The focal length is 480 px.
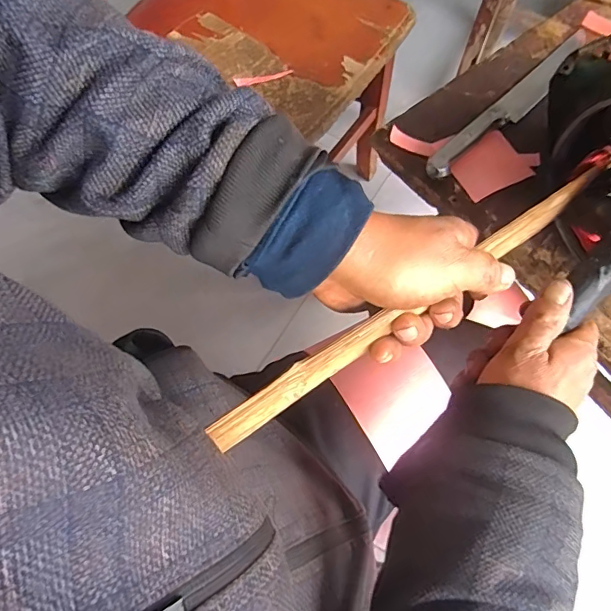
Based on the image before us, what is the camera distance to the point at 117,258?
1.068m

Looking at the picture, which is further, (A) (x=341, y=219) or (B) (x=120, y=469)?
(A) (x=341, y=219)

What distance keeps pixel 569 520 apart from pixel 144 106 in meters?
0.326

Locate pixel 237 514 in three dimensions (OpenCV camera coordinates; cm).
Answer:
(-2.8, 8.8, 20.8)

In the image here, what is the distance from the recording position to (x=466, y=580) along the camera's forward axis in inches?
10.18

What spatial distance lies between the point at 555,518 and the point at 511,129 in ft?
1.220

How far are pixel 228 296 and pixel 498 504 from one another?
2.933 ft

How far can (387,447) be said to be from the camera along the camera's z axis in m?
0.479

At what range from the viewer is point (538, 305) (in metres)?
0.329

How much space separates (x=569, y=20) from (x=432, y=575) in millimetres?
610

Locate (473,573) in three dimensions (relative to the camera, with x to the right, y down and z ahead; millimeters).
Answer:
(91, 144, 259)

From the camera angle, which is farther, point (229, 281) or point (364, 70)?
point (229, 281)

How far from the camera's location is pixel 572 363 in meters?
0.312

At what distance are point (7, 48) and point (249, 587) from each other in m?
0.256

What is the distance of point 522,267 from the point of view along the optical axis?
0.418 m

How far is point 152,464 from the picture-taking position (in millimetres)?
174

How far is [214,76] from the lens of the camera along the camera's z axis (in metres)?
0.276

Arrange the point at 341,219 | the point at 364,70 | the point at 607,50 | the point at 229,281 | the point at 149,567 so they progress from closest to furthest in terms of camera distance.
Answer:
the point at 149,567
the point at 341,219
the point at 607,50
the point at 364,70
the point at 229,281

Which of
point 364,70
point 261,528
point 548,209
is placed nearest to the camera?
point 261,528

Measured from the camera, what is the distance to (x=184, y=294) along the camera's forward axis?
1112mm

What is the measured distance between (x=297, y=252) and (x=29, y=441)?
0.156 meters

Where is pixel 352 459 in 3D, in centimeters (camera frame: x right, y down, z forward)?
(4.7, 15.0, 47.5)

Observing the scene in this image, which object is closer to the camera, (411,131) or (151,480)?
(151,480)
